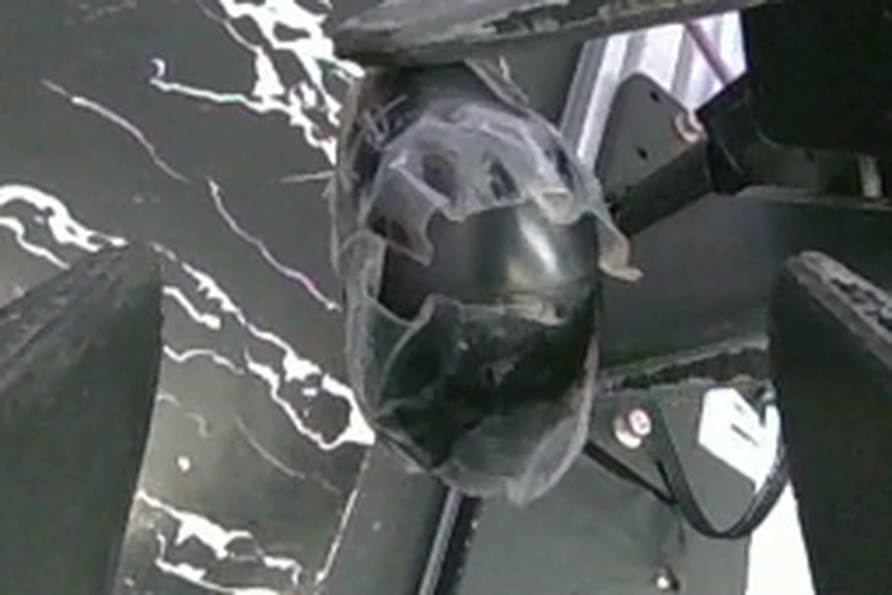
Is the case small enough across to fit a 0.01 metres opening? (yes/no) No
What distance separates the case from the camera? 0.125 metres
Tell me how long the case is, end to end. 0.045 metres
